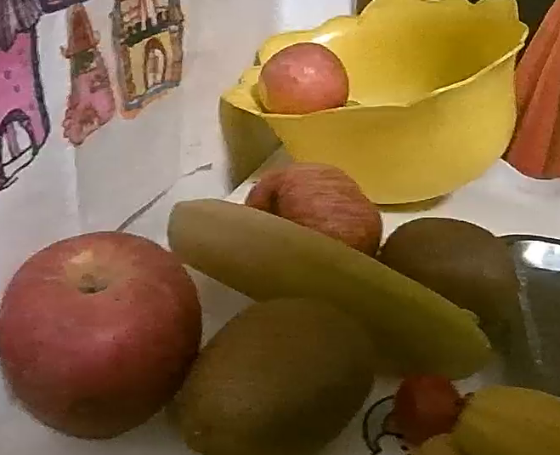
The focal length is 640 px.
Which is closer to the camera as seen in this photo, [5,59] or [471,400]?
[471,400]

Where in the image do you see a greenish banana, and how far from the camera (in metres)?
(322,294), 0.221 metres

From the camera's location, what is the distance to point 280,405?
0.172 m

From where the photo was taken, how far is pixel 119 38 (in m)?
0.273

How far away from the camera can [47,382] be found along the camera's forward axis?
171 mm

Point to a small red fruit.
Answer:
(427, 400)

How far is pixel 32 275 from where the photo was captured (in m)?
0.184

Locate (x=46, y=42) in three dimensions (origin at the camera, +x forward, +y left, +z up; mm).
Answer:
(214, 80, 71)

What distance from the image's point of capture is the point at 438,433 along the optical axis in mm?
197

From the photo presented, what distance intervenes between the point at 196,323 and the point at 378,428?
7.4 centimetres

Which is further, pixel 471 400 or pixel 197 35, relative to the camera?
pixel 197 35

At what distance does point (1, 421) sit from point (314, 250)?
12.5cm

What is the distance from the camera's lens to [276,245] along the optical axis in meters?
0.229

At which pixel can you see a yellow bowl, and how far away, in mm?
(407, 140), 372 mm

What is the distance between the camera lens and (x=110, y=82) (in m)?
0.265

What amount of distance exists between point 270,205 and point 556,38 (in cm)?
72.9

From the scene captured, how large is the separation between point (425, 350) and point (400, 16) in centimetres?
35.1

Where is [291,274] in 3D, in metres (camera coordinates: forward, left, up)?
(0.223, -0.004, -0.016)

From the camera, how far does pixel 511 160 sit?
884 millimetres
